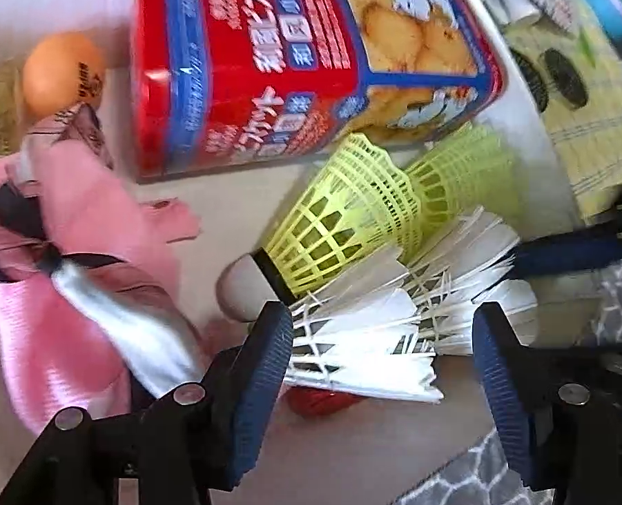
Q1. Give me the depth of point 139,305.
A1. 113 millimeters

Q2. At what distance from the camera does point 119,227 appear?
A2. 130 millimeters

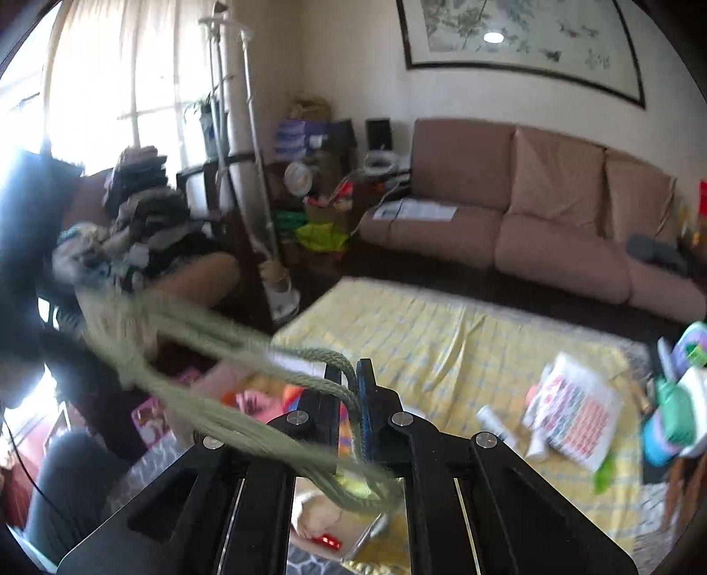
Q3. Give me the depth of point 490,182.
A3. 1229 millimeters

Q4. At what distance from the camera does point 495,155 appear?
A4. 1182 millimeters

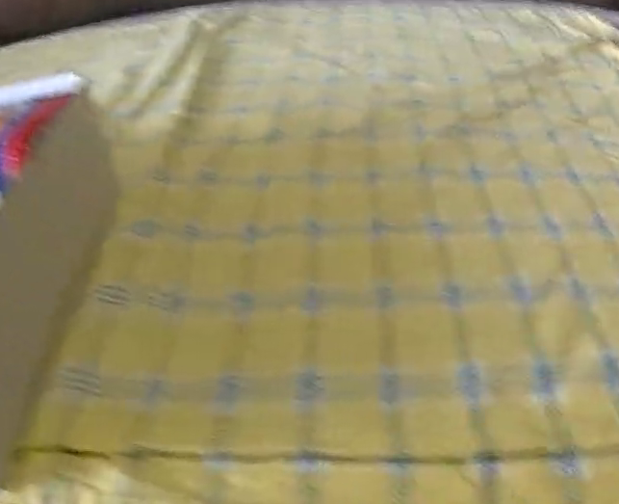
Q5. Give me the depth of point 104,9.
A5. 1004 millimeters

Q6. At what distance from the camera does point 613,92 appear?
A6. 389 millimeters

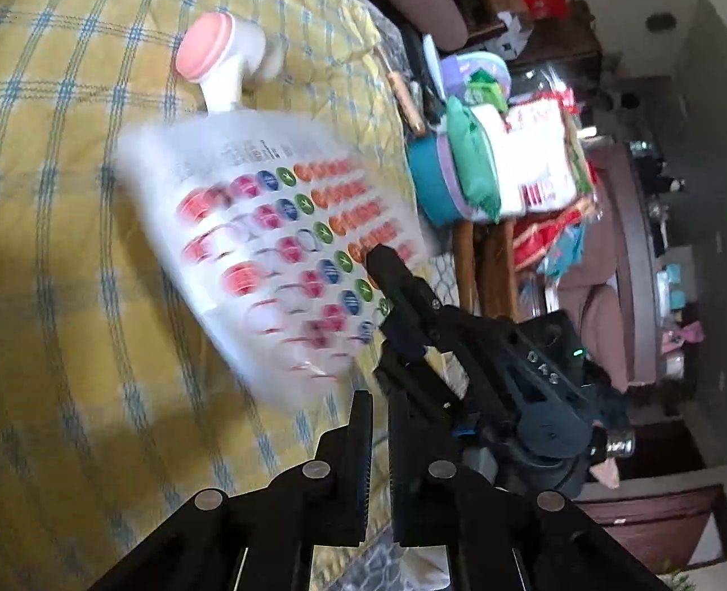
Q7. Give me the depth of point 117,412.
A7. 103 millimeters

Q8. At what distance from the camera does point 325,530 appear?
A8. 65 millimeters

